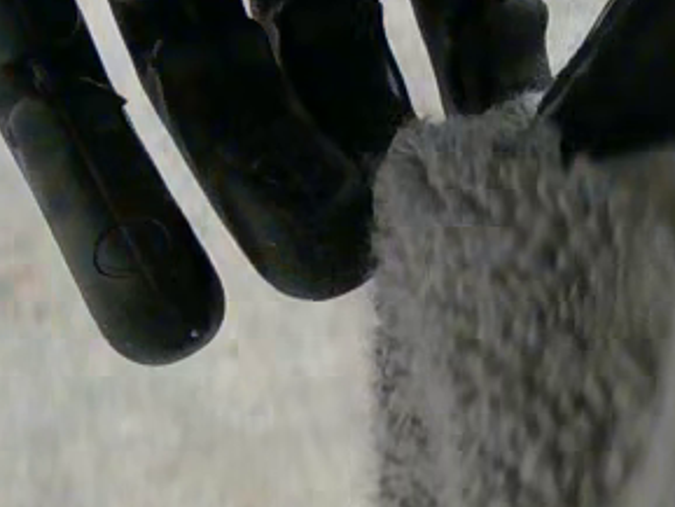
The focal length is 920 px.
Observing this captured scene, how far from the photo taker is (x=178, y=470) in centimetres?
60.3

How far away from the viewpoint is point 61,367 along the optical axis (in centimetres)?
59.4

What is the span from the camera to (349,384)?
643 millimetres

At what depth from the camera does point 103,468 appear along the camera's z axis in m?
0.591

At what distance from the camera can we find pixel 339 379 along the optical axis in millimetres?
642

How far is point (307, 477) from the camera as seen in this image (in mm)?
625

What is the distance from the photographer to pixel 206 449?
2.002 feet

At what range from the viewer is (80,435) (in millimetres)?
591
